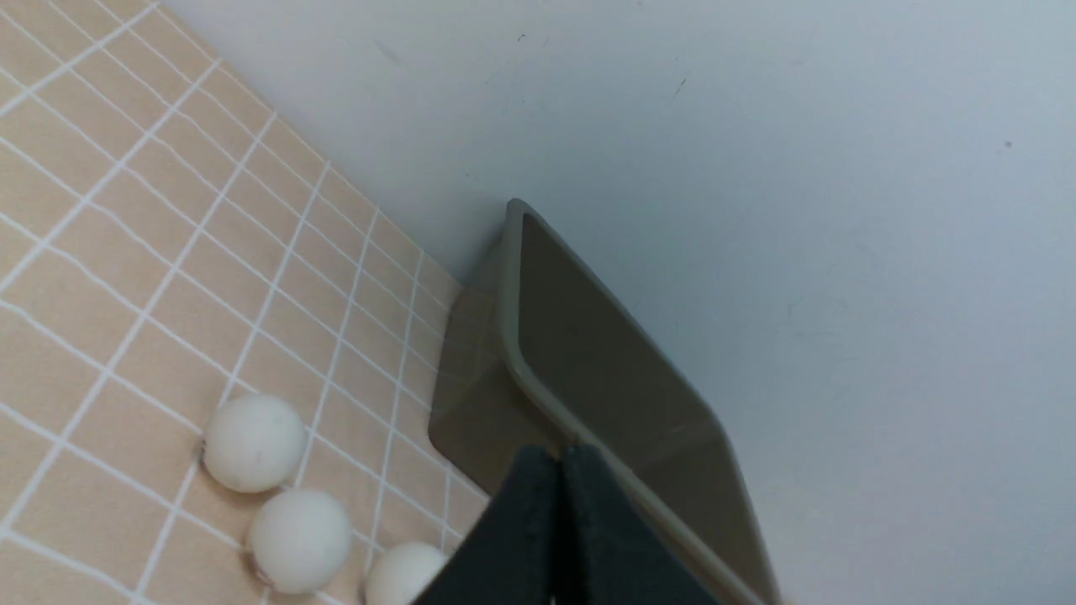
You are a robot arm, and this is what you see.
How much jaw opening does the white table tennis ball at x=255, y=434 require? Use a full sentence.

To grasp the white table tennis ball at x=255, y=434, the gripper must open about 3.8 centimetres.

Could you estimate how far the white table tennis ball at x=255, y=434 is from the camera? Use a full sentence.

The white table tennis ball at x=255, y=434 is at a depth of 30.0 centimetres.

